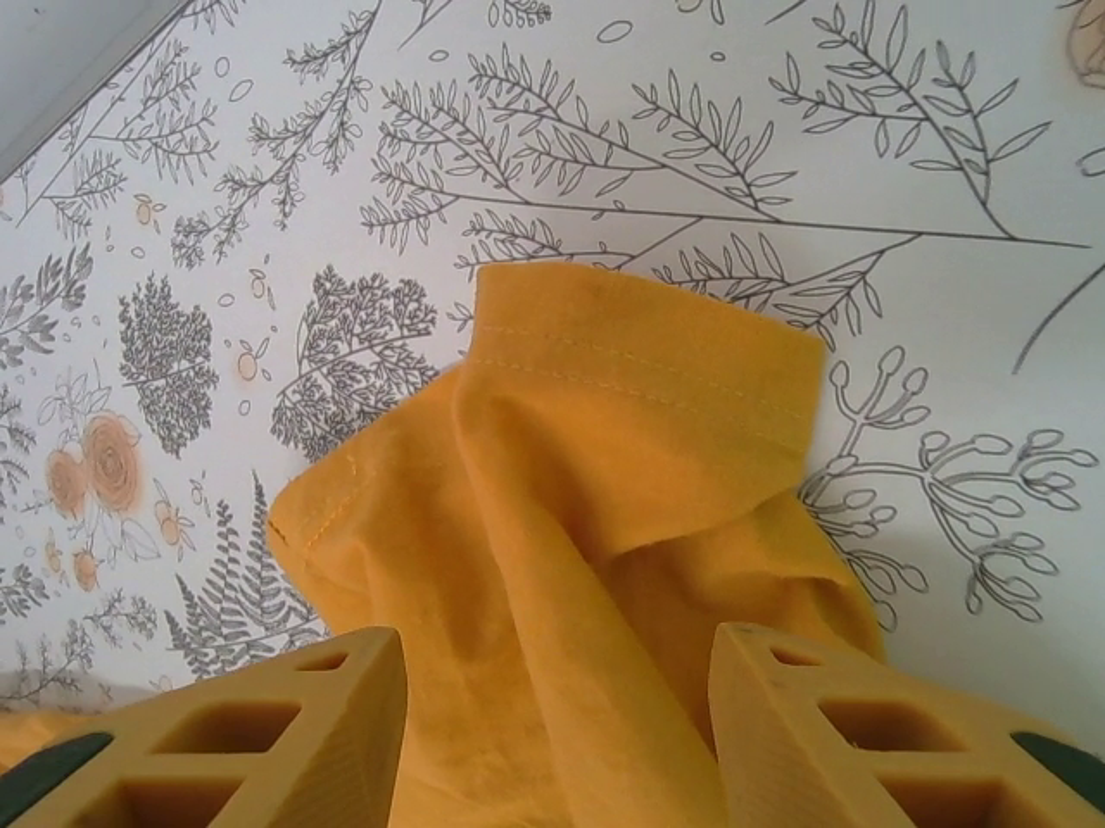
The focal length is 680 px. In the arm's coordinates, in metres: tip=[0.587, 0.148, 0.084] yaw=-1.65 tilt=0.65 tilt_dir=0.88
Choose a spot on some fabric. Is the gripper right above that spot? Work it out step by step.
Fabric: at (558, 518)
Spot straight below the gripper: (691, 558)
Error right in the picture ≈ -0.025 m
Error up in the picture ≈ 0.008 m
Picture right, in the arm's axes = (cos(yaw), sin(yaw)) = (cos(-1.65), sin(-1.65)) = (-0.079, -0.997)
Picture up, in the arm's axes = (-sin(yaw), cos(yaw)) = (0.997, -0.079)
Move = error right * picture right + error up * picture up = -0.025 * (-0.079, -0.997) + 0.008 * (0.997, -0.079) = (0.010, 0.024) m
New position = tip + move = (0.587, 0.148) + (0.010, 0.024) = (0.597, 0.172) m
Length of the move = sqrt(0.010^2 + 0.024^2) = 0.026 m
Lined up (within 0.02 m)? 0.026 >= 0.02, so no
